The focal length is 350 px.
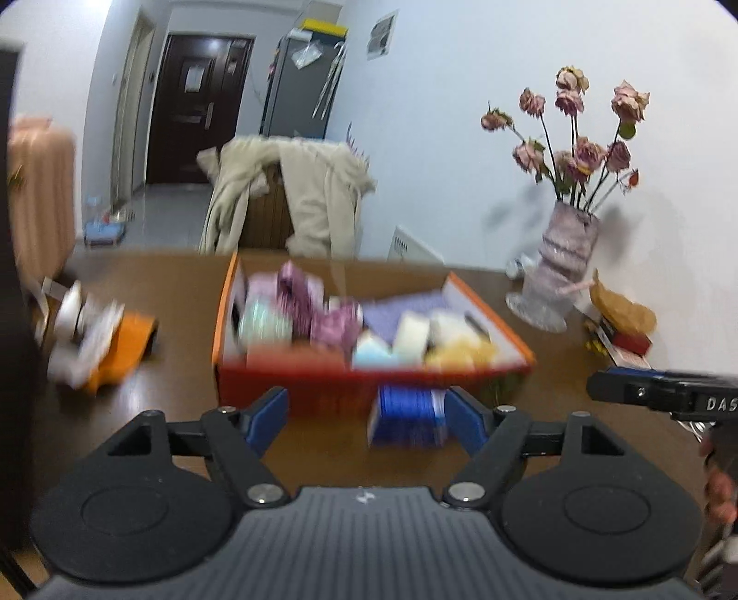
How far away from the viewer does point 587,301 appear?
2.536 feet

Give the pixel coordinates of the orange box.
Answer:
(295, 397)

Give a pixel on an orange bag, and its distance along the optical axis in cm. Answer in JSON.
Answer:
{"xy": [122, 346], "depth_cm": 30.5}

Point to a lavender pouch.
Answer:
(397, 307)

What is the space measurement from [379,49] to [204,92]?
2.890 metres

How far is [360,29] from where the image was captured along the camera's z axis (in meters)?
2.136

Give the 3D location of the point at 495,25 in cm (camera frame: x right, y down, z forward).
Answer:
(50.3, -111.3, 94.6)

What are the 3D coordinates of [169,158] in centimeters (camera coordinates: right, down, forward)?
(-260.1, -195.4, 365.9)

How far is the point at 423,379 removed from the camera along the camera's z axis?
1.002 feet

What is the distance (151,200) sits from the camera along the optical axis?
10.795 ft

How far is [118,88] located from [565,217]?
3.483 meters

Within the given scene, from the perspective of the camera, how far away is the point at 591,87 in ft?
2.190

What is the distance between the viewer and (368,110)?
78.86 inches

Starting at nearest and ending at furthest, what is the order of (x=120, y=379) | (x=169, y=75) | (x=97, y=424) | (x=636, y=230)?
(x=97, y=424), (x=120, y=379), (x=636, y=230), (x=169, y=75)

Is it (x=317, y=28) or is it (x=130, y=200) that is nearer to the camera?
(x=317, y=28)

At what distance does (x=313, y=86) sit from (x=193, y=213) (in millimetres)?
1708

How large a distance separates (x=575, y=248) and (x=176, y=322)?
816 mm

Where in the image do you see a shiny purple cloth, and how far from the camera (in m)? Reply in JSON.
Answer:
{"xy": [318, 309], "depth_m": 0.428}

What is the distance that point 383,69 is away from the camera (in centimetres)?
179.1

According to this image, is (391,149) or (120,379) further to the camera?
(391,149)

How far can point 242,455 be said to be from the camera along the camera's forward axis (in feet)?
0.238
